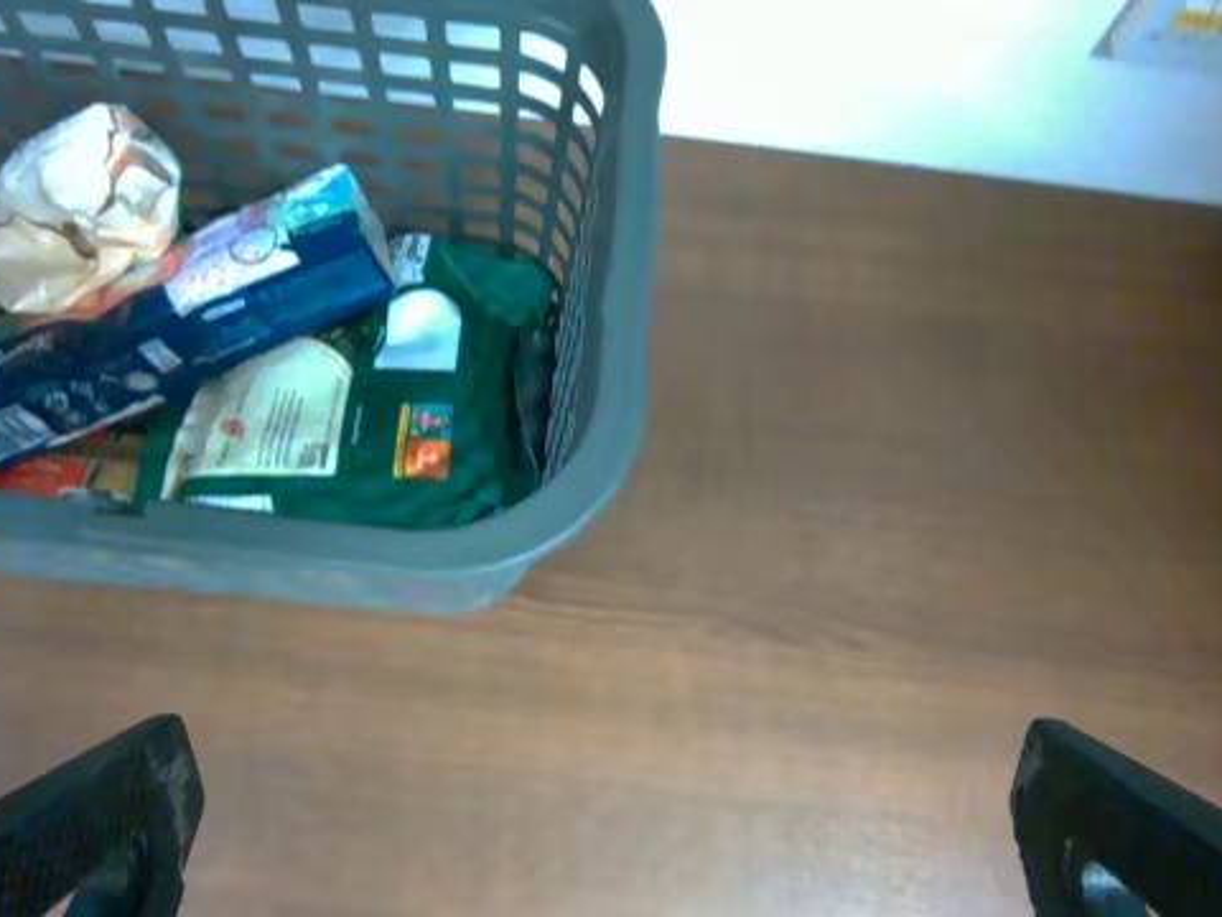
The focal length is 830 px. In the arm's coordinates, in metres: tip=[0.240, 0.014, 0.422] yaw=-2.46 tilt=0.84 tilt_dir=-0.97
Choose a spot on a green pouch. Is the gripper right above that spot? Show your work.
Green pouch: pixel (352, 431)
Where the gripper would land: (544, 804)
Error right in the picture: about -0.111 m
Error up in the picture: about 0.182 m
Picture right, in the arm's axes = (cos(yaw), sin(yaw)) = (cos(-2.46), sin(-2.46)) = (-0.777, -0.630)
Picture up, in the arm's axes = (-sin(yaw), cos(yaw)) = (0.630, -0.777)
Move = error right * picture right + error up * picture up = -0.111 * (-0.777, -0.630) + 0.182 * (0.630, -0.777) = (0.201, -0.071) m
Goal = tip + move = (0.240, 0.014) + (0.201, -0.071) = (0.441, -0.057) m
Length of the move = sqrt(0.201^2 + (-0.071)^2) = 0.213 m
Lined up (within 0.02 m)? 0.213 >= 0.02, so no
